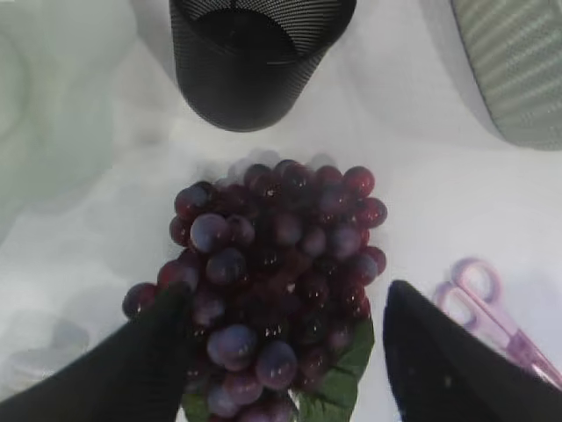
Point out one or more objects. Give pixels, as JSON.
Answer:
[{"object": "mesh pen holder", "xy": [254, 61]}]

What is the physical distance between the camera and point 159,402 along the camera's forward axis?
92 mm

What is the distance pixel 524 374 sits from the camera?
2.97 inches

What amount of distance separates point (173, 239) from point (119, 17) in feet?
0.465

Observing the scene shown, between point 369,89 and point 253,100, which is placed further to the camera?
point 369,89

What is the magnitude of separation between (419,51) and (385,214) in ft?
0.436

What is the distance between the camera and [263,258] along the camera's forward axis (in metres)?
0.210

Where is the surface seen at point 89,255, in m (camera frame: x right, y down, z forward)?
(-0.108, 0.033, 0.244)

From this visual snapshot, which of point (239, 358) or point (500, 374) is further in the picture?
point (239, 358)

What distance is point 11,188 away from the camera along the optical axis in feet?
0.790

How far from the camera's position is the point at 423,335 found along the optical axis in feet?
0.298

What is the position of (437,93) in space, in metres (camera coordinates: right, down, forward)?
(0.109, -0.072, 0.304)

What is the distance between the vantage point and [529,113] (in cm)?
26.9

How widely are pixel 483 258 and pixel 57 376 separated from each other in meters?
0.281

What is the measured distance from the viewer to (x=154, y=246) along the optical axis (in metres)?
0.252

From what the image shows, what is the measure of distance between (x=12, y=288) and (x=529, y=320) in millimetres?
319

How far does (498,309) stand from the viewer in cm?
28.7

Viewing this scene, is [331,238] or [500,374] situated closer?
[500,374]
